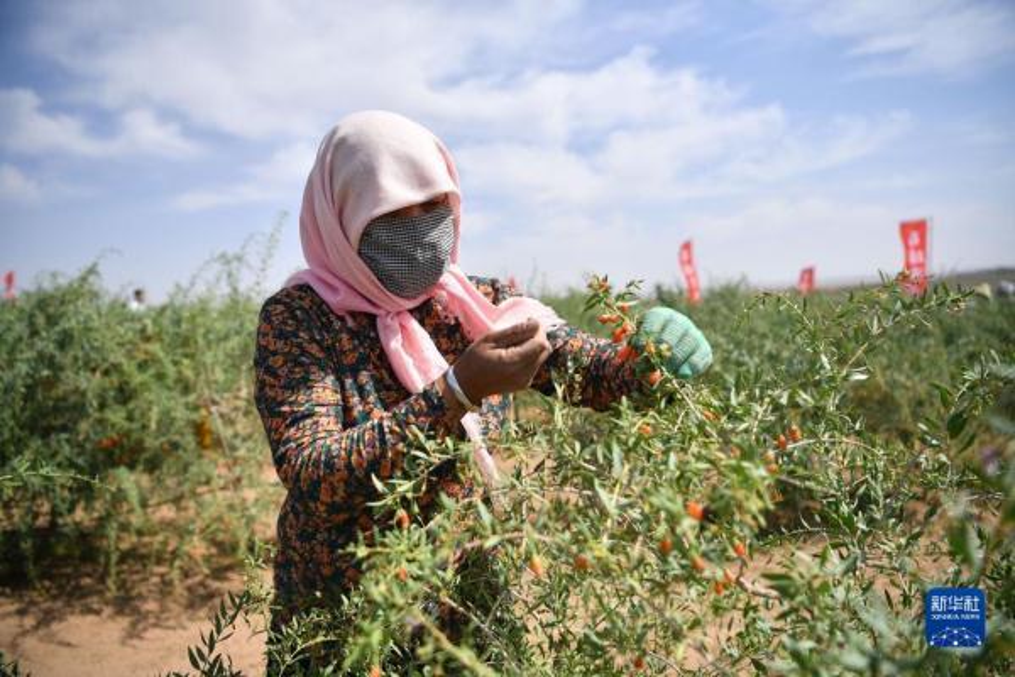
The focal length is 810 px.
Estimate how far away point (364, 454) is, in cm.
120.1
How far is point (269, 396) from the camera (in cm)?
139.3
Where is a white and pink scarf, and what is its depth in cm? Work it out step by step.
Pixel: (371, 192)
Opposite edges: (340, 124), (496, 476)
Span in the image = √((496 - 340)² + (476 - 124)²) = 385 px
True span ≈ 73.0 cm
Distance from the camera = focal length · true span / span in the image = 810 · 73.0 / 385 = 153.6 cm
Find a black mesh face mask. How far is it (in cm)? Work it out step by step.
Pixel: (410, 249)
Opposite edges: (369, 268), (454, 227)
Span in the image = √((454 - 369)² + (268 - 227)²) = 94 px
True span ≈ 17.5 cm
Distance from the camera = focal length · true span / span in the image = 810 · 17.5 / 94 = 150.8 cm
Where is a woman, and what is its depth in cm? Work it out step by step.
Pixel: (398, 346)
Opposite edges: (276, 625), (454, 168)
Span in the image = √((454 - 276)² + (625 - 168)²) = 490 px
True span ≈ 89.8 cm
Distance from the camera = focal length · true span / span in the image = 810 · 89.8 / 490 = 148.4 cm
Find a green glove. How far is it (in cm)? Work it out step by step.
Pixel: (675, 339)
Opposite edges: (643, 317), (707, 368)
Span in the image = √((707 - 643)² + (368 - 317)²) = 82 px
True span ≈ 13.5 cm
Distance from the camera = focal length · true span / span in the image = 810 · 13.5 / 82 = 133.4 cm
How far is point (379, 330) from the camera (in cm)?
154.5
